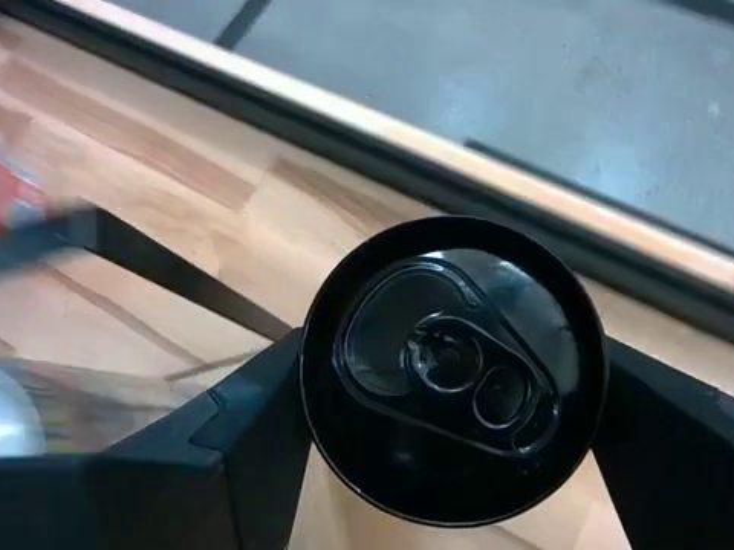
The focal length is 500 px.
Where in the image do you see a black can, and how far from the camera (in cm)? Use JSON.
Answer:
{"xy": [451, 367], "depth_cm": 8.6}

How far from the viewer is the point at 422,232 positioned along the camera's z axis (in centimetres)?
9.3

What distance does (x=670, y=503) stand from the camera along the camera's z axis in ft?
0.226

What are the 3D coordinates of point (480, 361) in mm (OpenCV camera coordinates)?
(20, 15, 85)

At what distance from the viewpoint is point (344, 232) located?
0.285 meters

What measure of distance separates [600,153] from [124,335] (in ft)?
3.568

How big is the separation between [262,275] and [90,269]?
0.110m

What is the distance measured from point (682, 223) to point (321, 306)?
1147 mm

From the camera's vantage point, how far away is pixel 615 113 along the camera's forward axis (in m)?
1.111

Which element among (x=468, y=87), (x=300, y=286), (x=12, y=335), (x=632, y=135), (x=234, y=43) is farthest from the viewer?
(x=234, y=43)

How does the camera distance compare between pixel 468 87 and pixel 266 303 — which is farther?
pixel 468 87

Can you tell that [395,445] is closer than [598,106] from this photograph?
Yes

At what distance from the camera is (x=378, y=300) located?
0.093 meters

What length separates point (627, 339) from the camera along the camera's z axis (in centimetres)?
23.6

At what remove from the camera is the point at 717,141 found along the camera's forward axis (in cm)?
104.0

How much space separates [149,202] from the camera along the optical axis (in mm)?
319

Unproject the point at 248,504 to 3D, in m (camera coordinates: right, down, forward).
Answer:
(-0.016, 0.031, 0.069)
